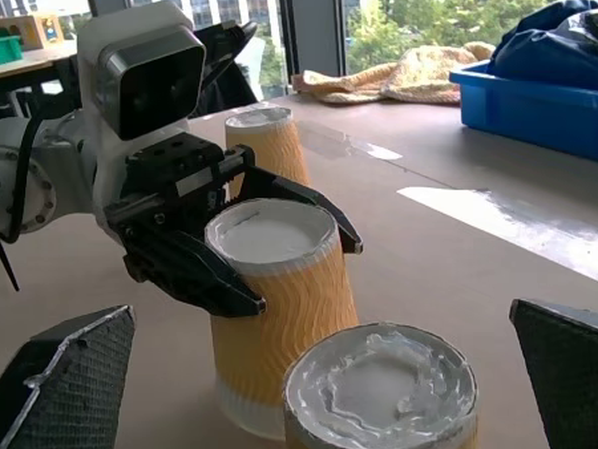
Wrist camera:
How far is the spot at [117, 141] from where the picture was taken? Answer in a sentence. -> The spot at [117, 141] has a depth from the camera of 23.7 centimetres.
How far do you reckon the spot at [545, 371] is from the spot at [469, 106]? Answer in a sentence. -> The 3D distance between the spot at [545, 371] and the spot at [469, 106] comes to 55.3 centimetres.
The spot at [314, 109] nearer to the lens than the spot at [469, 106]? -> No.
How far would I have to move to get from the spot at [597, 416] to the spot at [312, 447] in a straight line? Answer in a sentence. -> Between the spot at [597, 416] and the spot at [312, 447], the distance is 7.5 centimetres.
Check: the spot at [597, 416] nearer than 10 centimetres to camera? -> Yes.
